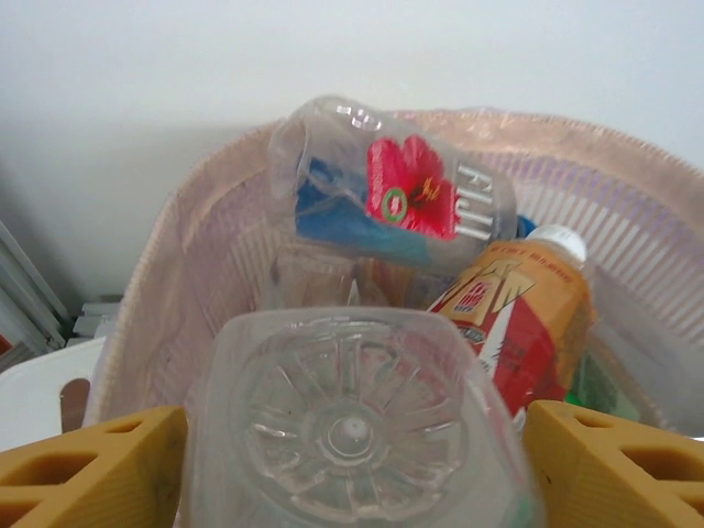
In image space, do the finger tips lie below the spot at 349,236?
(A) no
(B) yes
B

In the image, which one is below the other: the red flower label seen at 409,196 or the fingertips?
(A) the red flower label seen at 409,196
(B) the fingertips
B

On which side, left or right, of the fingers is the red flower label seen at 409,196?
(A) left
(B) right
B

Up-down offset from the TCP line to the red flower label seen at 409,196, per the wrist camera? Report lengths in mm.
up by 20 mm

